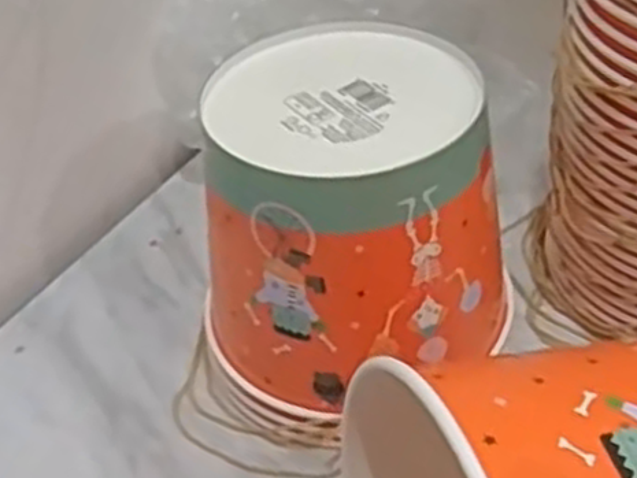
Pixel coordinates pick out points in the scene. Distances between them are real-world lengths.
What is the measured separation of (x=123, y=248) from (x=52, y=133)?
83 millimetres

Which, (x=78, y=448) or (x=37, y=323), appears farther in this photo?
(x=37, y=323)

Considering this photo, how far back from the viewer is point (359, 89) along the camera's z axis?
45.0 cm

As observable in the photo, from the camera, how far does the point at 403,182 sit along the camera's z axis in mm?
398

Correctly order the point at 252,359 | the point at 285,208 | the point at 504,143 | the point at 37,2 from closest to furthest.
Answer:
1. the point at 285,208
2. the point at 252,359
3. the point at 37,2
4. the point at 504,143

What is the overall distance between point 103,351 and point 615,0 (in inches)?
12.95

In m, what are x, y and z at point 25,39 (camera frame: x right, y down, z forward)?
(-0.159, -0.109, 0.527)

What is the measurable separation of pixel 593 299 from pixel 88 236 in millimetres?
315

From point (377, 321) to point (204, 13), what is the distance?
296mm

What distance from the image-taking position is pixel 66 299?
1.887 ft

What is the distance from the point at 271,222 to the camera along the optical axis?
0.410m

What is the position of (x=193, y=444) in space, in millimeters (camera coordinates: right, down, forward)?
(-62, 102, 494)

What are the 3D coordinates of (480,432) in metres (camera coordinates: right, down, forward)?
(0.048, 0.057, 0.287)

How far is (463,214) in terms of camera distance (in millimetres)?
422

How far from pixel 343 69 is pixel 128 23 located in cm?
18.3

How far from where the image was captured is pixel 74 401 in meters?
0.519

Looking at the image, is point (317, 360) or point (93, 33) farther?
point (93, 33)

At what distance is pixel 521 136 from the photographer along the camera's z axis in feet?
1.964

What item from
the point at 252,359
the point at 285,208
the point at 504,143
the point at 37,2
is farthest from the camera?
the point at 504,143

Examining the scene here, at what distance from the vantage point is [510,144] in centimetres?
60.1

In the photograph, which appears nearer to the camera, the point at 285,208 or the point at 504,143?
the point at 285,208

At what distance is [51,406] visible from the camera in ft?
1.696

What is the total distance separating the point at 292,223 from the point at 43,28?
0.219 metres
